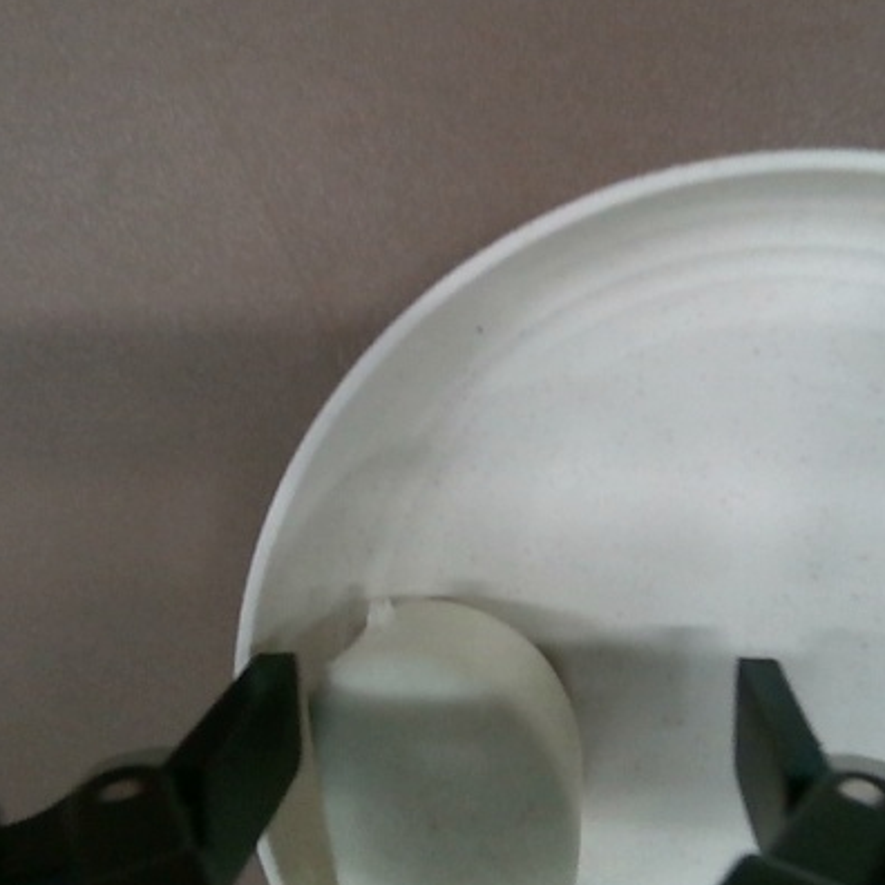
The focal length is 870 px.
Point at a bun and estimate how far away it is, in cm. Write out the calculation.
Position in the image: (441, 763)
Edge pixels: (311, 758), (582, 758)
Span in pixels = 582 − 311 = 271 px
Real span ≈ 4.6 cm
Depth = focal length × real span ÷ span in pixels = 870 × 4.6 ÷ 271 = 14.8 cm
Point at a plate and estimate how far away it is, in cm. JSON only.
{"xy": [854, 425], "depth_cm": 15.6}
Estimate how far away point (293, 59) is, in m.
0.160
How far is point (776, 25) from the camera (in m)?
0.152
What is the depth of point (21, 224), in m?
0.169
